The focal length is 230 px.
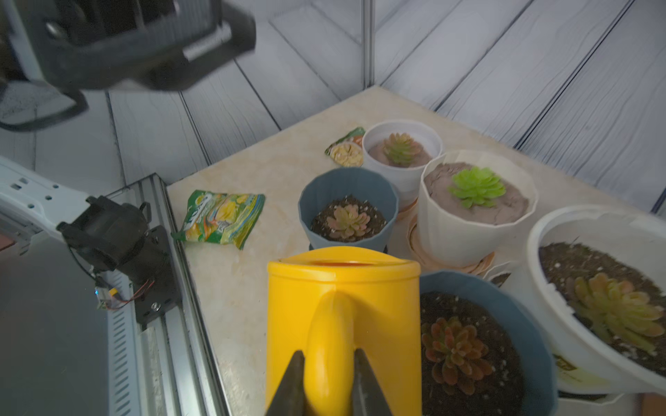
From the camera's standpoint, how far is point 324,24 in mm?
654

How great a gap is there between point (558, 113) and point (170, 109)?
0.843 metres

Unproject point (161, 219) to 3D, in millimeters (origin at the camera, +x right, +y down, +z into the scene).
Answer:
(-358, -4, 499)

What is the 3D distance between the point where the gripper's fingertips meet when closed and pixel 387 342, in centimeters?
2.9

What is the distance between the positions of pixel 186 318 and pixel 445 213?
42.1 centimetres

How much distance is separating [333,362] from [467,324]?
225mm

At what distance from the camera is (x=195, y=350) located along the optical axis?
13.92 inches

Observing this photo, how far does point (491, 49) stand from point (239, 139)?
65.4 centimetres

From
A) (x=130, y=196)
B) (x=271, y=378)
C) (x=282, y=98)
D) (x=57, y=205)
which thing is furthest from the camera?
(x=282, y=98)

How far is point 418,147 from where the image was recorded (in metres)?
0.386

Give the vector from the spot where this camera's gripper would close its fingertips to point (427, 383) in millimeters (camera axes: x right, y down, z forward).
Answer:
(90, 88, 119)

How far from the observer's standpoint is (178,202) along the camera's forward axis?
0.561 meters

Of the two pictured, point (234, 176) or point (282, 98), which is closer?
point (234, 176)

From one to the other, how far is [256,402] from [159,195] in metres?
0.475

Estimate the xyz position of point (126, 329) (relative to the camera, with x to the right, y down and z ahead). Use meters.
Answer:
(-0.334, 0.165, 0.384)

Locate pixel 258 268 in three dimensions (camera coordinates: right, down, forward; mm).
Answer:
(-128, 79, 426)

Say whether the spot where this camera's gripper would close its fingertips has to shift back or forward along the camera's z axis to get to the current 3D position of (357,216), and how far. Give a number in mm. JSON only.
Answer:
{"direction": "forward", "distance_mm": 253}

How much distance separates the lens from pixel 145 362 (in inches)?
13.83

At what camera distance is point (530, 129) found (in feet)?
1.611

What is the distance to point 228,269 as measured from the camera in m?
0.433

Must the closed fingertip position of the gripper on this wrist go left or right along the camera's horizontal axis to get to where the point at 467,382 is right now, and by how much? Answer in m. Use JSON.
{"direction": "right", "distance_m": 0.123}

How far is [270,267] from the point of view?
0.372 feet

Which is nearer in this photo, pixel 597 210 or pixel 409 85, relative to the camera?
pixel 597 210

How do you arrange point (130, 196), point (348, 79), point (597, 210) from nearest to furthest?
point (597, 210) < point (130, 196) < point (348, 79)

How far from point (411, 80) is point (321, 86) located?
0.277 meters

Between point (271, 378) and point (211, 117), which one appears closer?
point (271, 378)

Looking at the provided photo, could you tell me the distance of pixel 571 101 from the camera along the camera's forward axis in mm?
423
